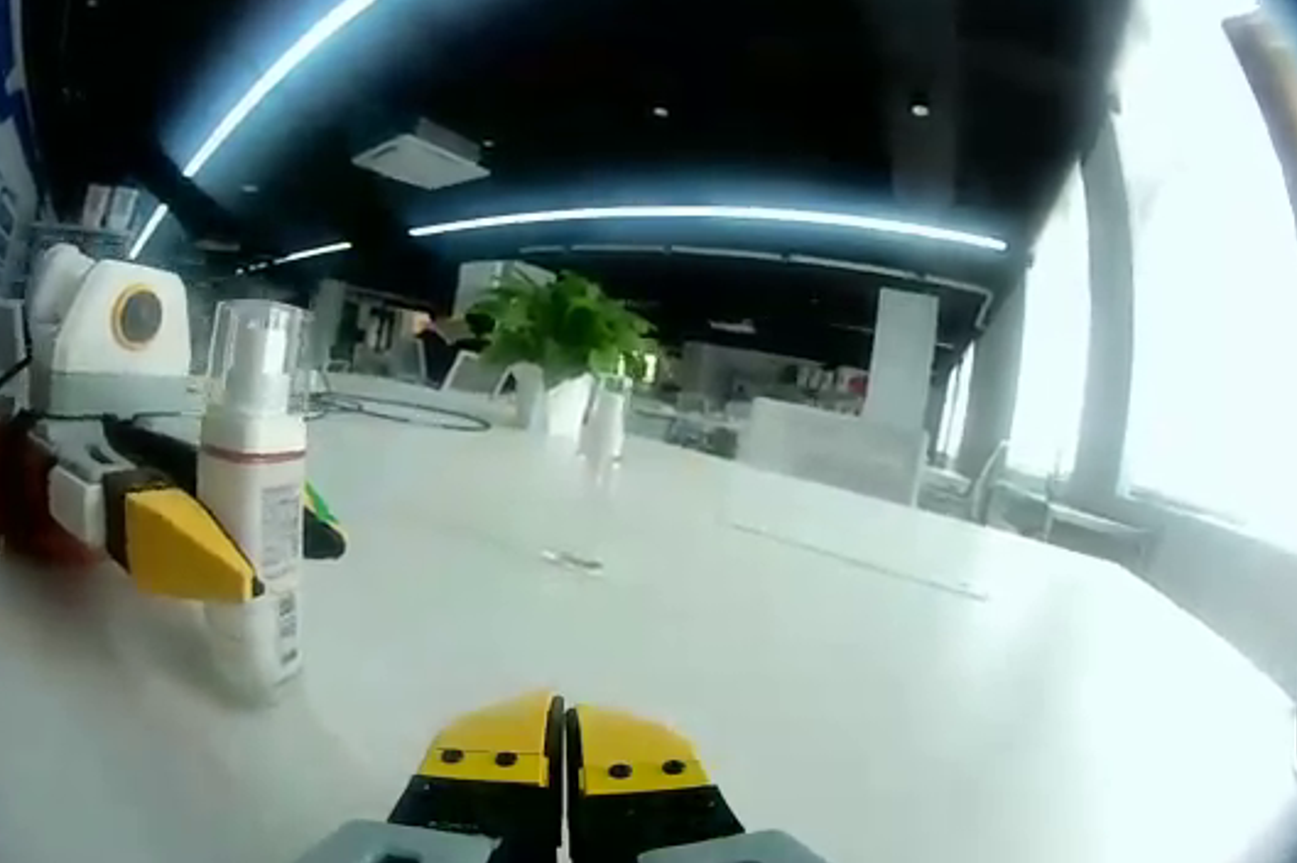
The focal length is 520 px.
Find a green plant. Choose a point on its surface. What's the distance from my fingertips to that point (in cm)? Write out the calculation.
Where the fingertips would meet: at (620, 664), depth ≈ 12.8 cm
Green plant: at (562, 324), depth ≈ 91.2 cm
Ahead = object depth - fingertip depth = 91.2 - 12.8 = 78.4 cm
Right of the fingertips ≈ -3.6 cm
Down from the fingertips ≈ -28.3 cm
Total distance = √(ahead² + right² + down²) = √(78.4² + (-3.6)² + (-28.3)²) = 83.4 cm
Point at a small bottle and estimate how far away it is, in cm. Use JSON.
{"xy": [251, 430], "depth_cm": 11.7}
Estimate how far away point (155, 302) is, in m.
0.158
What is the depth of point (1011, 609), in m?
0.332
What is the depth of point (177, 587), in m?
0.106
